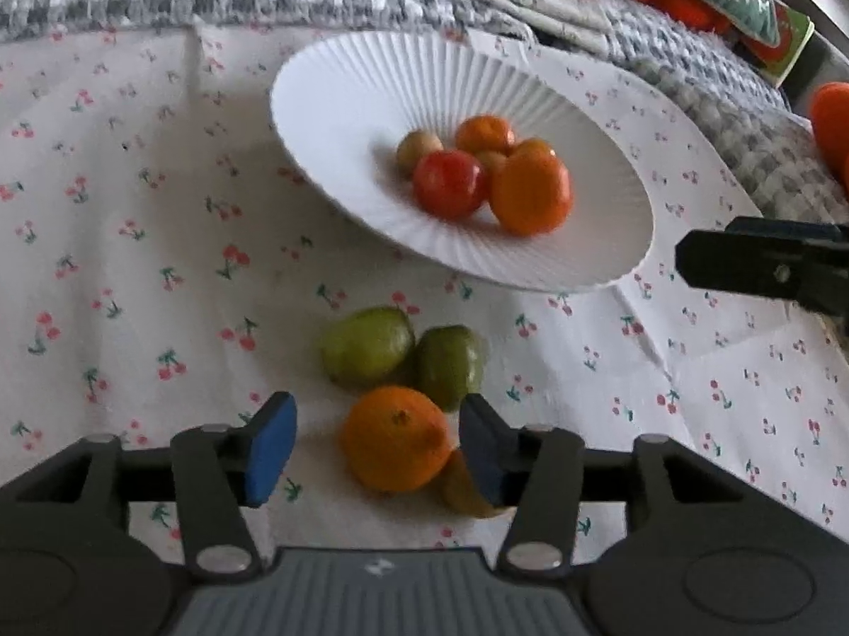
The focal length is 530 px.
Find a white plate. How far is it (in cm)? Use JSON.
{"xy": [342, 87], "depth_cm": 28.2}
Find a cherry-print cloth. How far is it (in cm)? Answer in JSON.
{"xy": [30, 244], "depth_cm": 19.8}
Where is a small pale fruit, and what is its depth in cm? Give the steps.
Location: (419, 149)
Edge pixels: (398, 168), (432, 133)
Size in pixels = √((432 − 398)² + (168 − 133)²) = 49 px
True size ≈ 2.6 cm
Depth = focal length × true size ÷ size in pixels = 530 × 2.6 ÷ 49 = 28.1 cm
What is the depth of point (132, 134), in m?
0.25
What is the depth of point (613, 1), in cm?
55.3
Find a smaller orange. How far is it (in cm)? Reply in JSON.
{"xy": [485, 134], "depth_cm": 28.5}
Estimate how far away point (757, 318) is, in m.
0.29
